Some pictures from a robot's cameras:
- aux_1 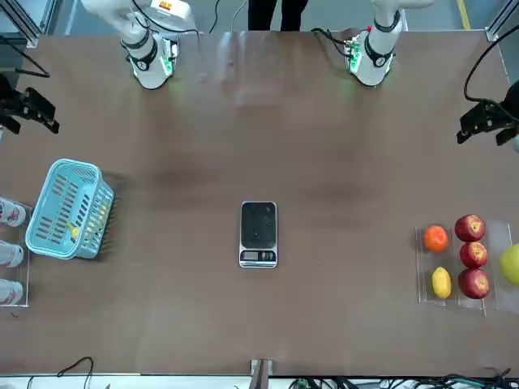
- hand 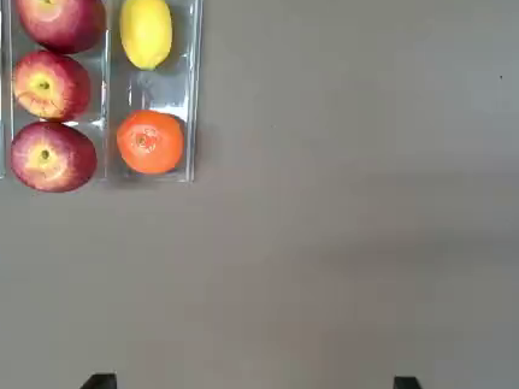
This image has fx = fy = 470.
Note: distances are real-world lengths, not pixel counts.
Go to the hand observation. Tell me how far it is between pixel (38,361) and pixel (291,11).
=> 58.9 cm
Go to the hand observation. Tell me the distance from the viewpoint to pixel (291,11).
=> 59.0 cm
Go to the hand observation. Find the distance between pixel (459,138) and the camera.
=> 59.7 cm
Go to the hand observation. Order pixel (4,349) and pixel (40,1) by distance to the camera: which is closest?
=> pixel (40,1)
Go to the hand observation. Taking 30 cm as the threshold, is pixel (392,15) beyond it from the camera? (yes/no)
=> yes
